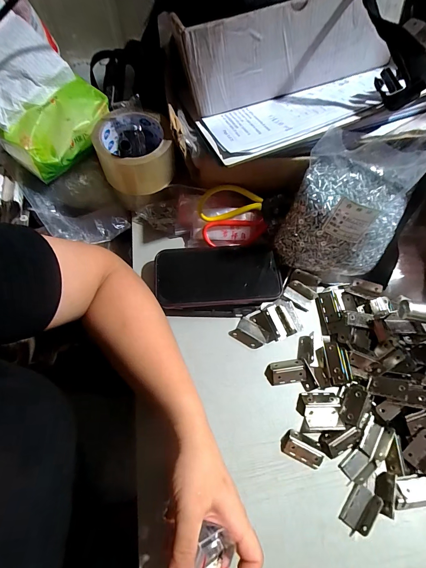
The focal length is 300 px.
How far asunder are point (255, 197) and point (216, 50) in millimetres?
165

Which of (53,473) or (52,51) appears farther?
(52,51)

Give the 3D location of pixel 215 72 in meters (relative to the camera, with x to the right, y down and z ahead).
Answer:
(0.003, -0.238, 0.333)

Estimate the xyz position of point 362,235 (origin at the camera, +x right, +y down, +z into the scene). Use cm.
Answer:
(16.6, -5.4, 32.9)

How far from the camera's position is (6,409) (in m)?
0.248

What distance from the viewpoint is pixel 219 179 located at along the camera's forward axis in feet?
1.291

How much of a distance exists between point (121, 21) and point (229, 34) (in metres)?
0.206

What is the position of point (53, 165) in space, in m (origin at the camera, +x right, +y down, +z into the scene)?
(-0.200, -0.148, 0.370)

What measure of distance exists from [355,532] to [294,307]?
0.246 meters

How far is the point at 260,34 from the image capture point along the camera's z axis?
1.010 ft

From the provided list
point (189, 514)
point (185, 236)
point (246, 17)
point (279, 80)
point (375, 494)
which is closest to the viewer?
point (189, 514)

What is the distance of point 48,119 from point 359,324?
0.455m

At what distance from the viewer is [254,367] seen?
14.57 inches

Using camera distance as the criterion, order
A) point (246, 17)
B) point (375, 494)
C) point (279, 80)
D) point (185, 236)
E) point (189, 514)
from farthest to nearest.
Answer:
point (185, 236), point (279, 80), point (375, 494), point (246, 17), point (189, 514)

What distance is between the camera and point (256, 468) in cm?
32.7

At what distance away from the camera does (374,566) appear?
297 millimetres

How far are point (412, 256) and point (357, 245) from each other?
12.4 cm

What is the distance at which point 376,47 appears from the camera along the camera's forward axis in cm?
34.3

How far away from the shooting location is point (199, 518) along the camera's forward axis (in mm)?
238

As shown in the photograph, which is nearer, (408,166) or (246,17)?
(246,17)

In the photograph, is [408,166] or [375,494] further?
[408,166]

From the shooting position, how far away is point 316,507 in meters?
0.315

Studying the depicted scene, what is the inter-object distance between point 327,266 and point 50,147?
379 mm
